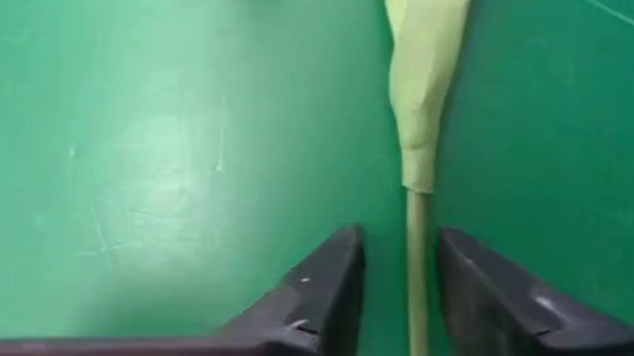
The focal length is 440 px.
How far from the surface at column 204, row 129 is the surface at column 211, row 8? Answer in m. Number only.
0.029

Which lies at a shorter distance from the camera: the surface at column 486, row 338 or the surface at column 438, row 219?
surface at column 486, row 338

Could you check if the surface at column 489, row 17 is closer to the camera than 0.05 metres? True or false?
False

Is distance camera to the surface at column 211, row 8 smaller than 0.2 metres? True or false?
True

